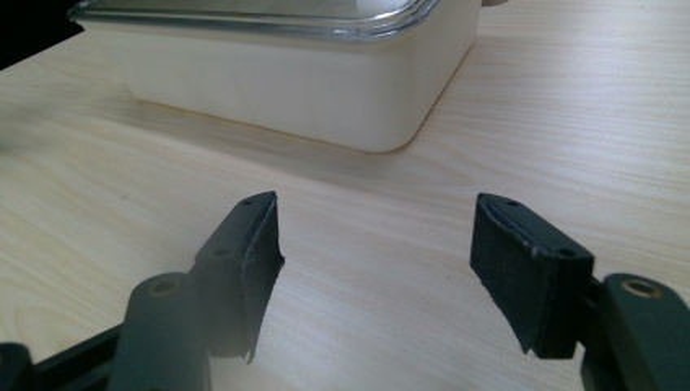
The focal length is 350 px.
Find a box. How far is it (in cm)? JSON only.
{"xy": [329, 70], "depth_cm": 18.5}
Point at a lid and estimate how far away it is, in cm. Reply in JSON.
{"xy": [339, 20], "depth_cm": 16.4}
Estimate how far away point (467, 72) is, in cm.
27.5
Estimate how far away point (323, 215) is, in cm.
19.6
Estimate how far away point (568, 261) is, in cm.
6.8
